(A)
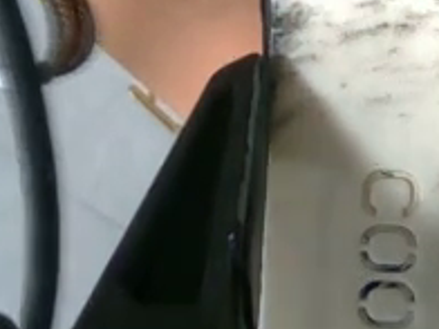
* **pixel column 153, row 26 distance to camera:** 67.8 cm
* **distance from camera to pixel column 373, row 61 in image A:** 12.0 cm
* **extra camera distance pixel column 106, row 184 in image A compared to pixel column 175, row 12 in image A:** 69.1 cm
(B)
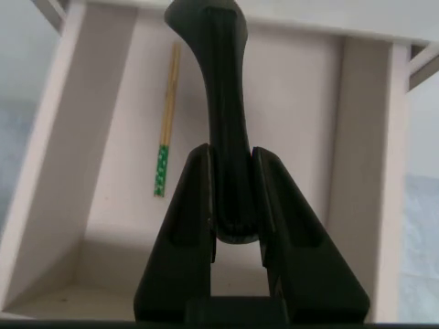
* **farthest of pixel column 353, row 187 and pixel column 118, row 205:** pixel column 118, row 205
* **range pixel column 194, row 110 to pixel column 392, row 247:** 30.0 cm
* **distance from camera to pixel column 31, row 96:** 54.9 cm
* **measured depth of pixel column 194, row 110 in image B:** 44.3 cm
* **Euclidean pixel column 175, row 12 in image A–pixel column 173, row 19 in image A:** 0.7 cm
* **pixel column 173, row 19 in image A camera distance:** 67.0 cm
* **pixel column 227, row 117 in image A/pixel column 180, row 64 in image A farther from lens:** pixel column 180, row 64 in image A
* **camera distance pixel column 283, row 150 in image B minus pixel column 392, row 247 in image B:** 13.5 cm
